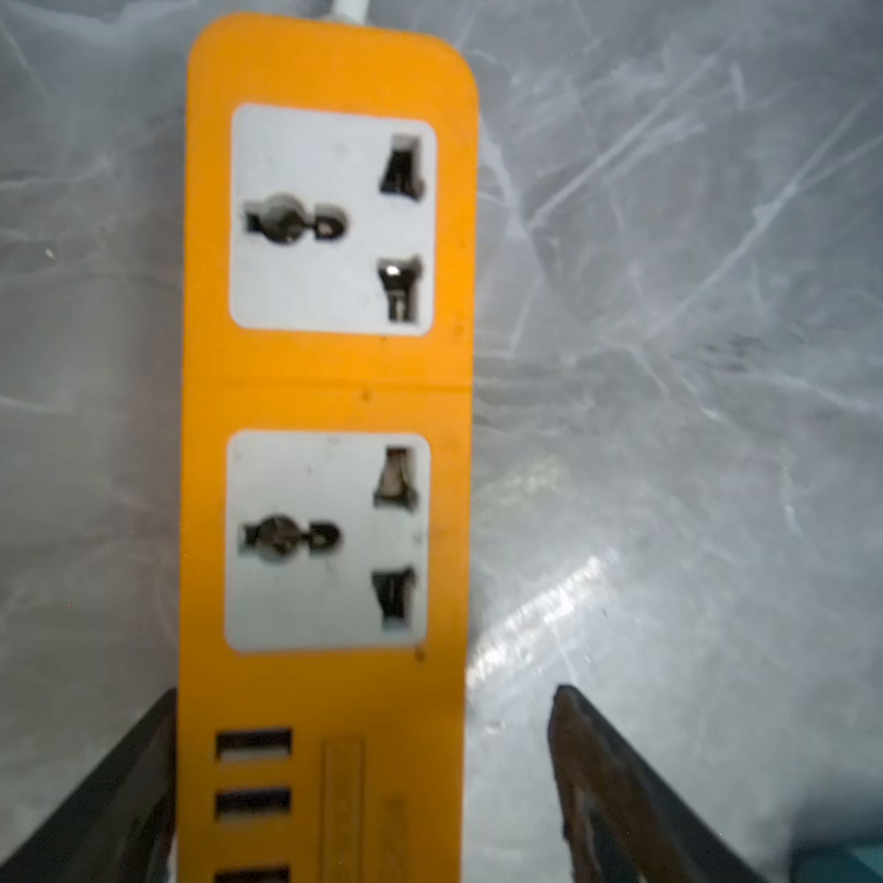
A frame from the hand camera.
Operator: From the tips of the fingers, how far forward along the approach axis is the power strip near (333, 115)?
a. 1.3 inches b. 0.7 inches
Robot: a. 1.3 inches
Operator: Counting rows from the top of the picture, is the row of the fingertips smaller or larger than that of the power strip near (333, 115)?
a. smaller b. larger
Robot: b. larger
